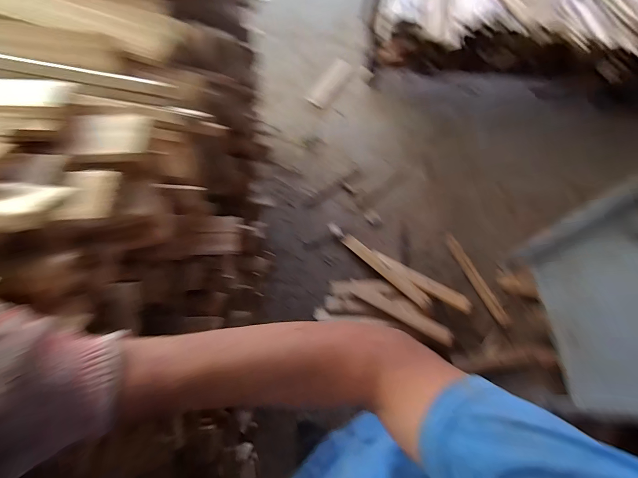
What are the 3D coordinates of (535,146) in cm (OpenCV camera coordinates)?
(141.0, -60.7, 202.0)

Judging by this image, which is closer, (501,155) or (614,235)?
(614,235)

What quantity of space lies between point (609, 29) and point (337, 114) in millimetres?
1612

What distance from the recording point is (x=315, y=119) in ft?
6.50

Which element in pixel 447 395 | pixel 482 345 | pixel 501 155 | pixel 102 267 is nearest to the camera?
pixel 447 395

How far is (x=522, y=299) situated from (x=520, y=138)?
118.5cm

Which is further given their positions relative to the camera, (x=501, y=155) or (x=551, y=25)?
(x=501, y=155)

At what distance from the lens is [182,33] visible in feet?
1.78

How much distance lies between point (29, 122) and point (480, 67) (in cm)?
245.9

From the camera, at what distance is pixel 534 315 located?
1.46 metres

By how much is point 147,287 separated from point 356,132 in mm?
1904

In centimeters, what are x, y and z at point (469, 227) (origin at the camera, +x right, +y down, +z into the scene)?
(83.6, -6.2, 171.9)

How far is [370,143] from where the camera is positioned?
207.9cm

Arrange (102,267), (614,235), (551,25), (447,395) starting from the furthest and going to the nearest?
(551,25), (614,235), (102,267), (447,395)

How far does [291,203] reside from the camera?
1.71 meters

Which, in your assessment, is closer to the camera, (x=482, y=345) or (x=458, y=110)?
(x=482, y=345)

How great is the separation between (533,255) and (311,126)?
1410 mm

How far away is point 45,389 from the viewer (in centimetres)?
20.6

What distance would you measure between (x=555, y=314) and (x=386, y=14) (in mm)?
1813

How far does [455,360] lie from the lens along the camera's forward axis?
54.93 inches

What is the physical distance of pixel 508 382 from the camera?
1.35 m

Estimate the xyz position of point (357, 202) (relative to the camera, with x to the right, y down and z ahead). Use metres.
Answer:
(0.226, -0.213, 1.800)

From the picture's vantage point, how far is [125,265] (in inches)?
15.85
